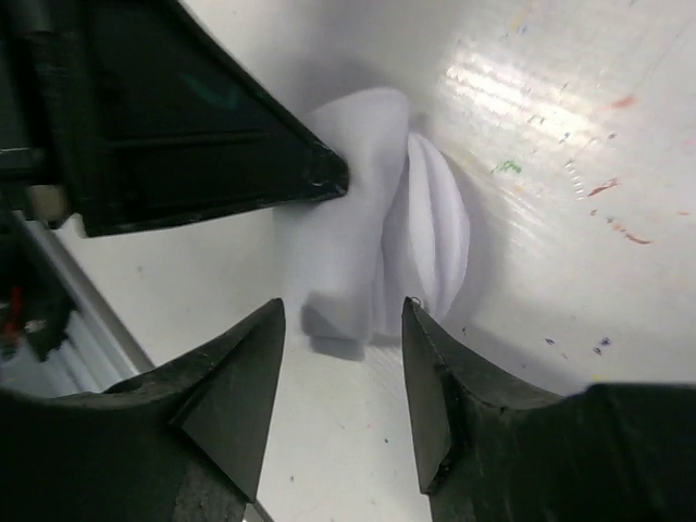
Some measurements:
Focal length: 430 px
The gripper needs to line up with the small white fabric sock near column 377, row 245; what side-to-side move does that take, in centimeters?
1.3 cm to the right.
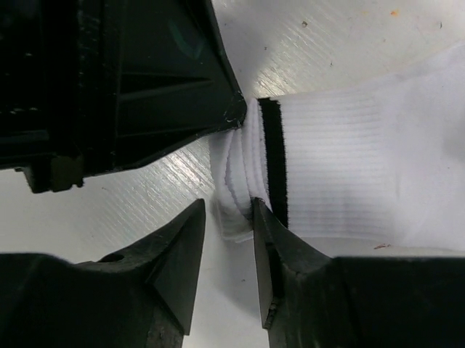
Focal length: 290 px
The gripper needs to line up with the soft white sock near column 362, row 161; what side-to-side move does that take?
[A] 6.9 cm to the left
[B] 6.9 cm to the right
[B]
